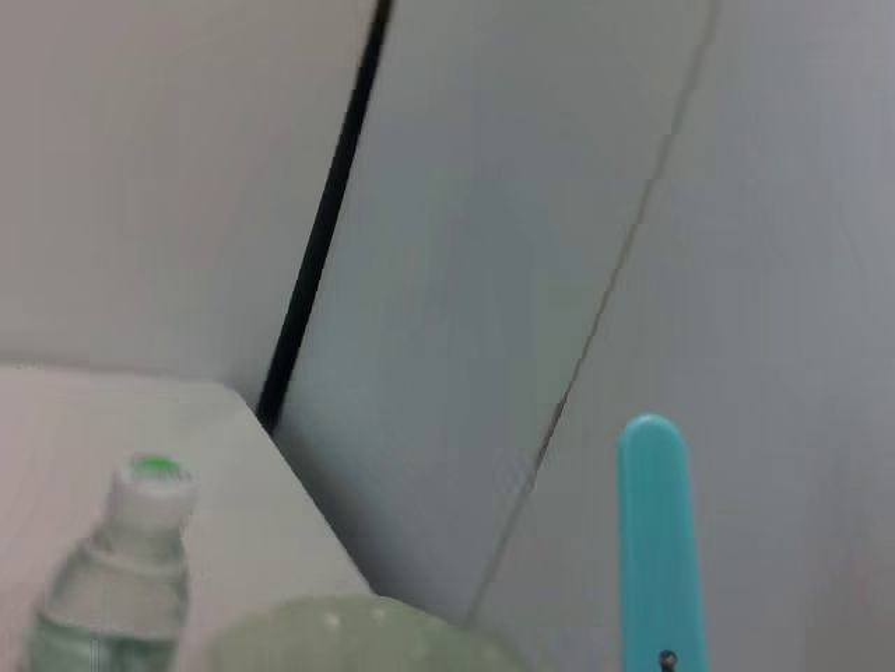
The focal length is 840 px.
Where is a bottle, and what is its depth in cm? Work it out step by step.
Position in the image: (113, 608)
Endpoints: (65, 561), (186, 574)
Span in the image = sqrt((186 - 65)^2 + (574 - 561)^2) = 122 px
Physical span: about 4.8 cm
Depth = focal length * physical span / span in the image = 840 * 4.8 / 122 = 33.0 cm
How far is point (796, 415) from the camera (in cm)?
39.2
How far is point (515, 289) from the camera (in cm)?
57.3
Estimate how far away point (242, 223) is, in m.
0.799
